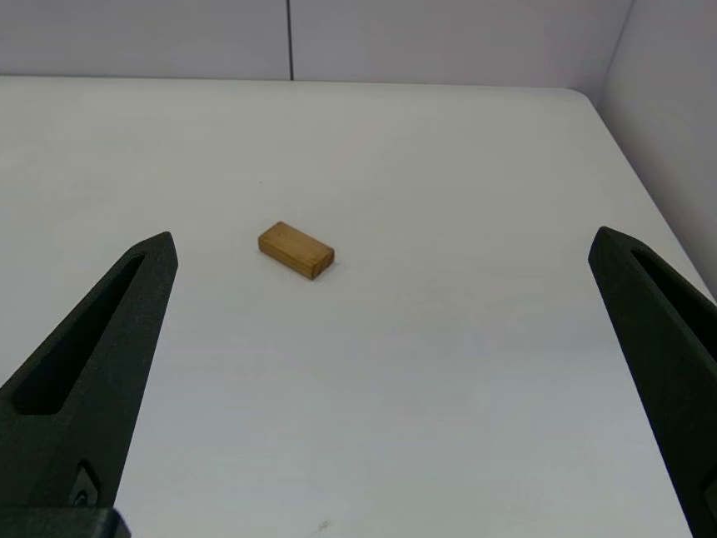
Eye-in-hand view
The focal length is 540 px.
The rectangular block seen at <296, 251> has a depth from the camera of 42.5 centimeters.
The surface at <686, 171> has a depth from the camera of 50.7 centimeters.
The surface at <378, 465> has a depth from the camera of 31.4 centimeters.
The surface at <290, 382> has a depth from the camera of 35.4 centimeters.
The surface at <156, 386> has a depth from the camera of 34.7 centimeters.
